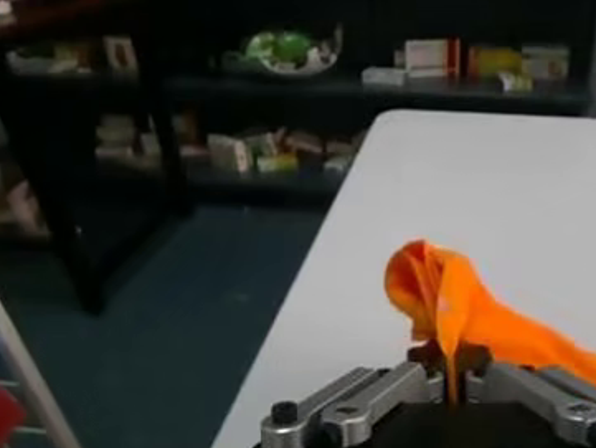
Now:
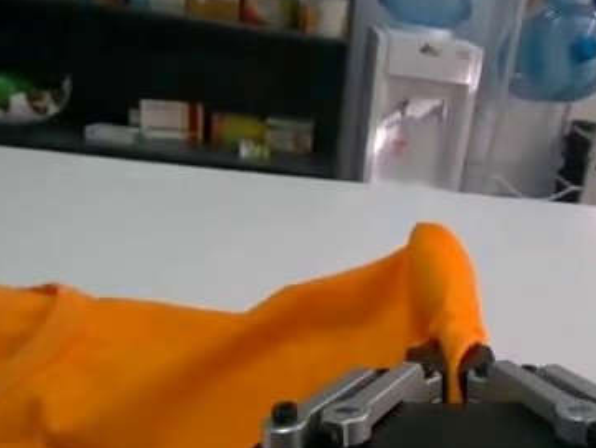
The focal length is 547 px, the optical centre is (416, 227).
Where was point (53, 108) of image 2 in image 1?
[333, 57]
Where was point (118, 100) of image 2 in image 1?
[381, 43]
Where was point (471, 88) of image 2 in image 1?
out of view
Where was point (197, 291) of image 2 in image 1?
out of view
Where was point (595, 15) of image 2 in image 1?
out of view
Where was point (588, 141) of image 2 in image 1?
out of view
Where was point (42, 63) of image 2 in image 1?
[318, 16]
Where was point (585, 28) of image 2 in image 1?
out of view
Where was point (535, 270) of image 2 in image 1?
out of view
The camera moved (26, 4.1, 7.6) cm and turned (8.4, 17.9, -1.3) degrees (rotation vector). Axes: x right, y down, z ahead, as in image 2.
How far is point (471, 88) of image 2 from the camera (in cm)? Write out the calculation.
Match in image 1: out of view, so can't triangulate
Depth: about 150.3 cm
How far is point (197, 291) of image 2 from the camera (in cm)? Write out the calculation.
Match in image 1: out of view, so can't triangulate
Depth: about 37.2 cm
